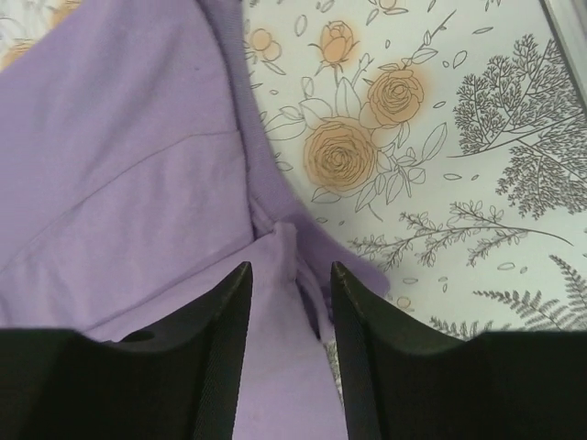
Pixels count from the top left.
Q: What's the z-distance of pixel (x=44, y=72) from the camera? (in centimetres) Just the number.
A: 20.4
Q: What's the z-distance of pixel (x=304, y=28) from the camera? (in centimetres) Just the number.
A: 17.8
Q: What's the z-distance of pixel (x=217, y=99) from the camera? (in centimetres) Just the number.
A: 19.3
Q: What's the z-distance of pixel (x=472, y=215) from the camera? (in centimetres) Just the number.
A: 19.0
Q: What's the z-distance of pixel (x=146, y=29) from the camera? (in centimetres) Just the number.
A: 18.9
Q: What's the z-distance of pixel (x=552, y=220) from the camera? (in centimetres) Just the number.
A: 18.5
